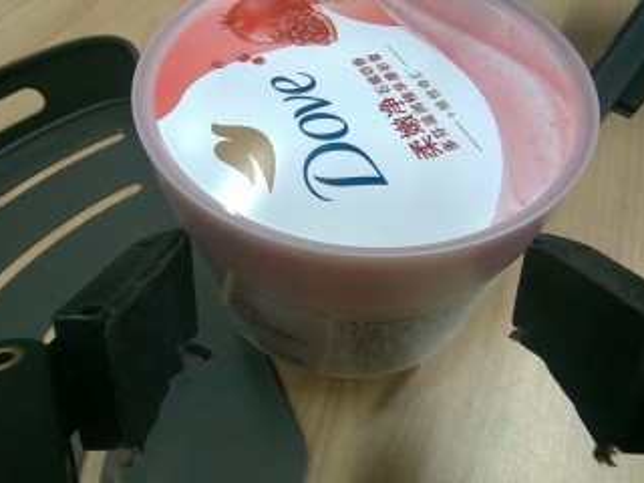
Question: Say the depth of the tub at pixel (363, 172). Give it in inches.
Answer: 2.8 inches

Question: Would you say pixel (212, 447) is behind pixel (620, 170), depth-wise, from the camera's view?
Answer: no

Question: Can you tell how much farther the camera is from pixel (15, 192) than from pixel (310, 415)? Give it in inches.
Answer: 2.5 inches

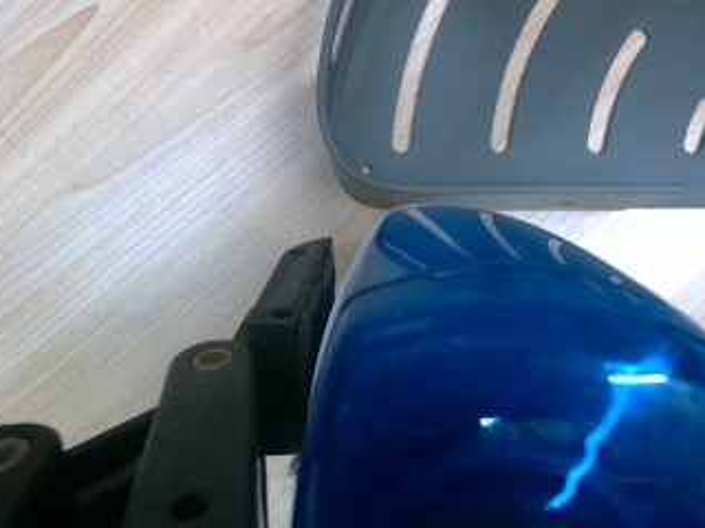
Question: Say the depth of pixel (109, 238). Give it in inches.
Answer: 7.8 inches

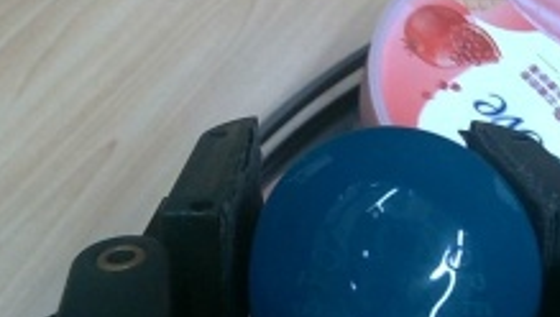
Question: Say the depth of the glossy dark blue teardrop-shaped cap at pixel (397, 290). Give it in inches.
Answer: 2.8 inches

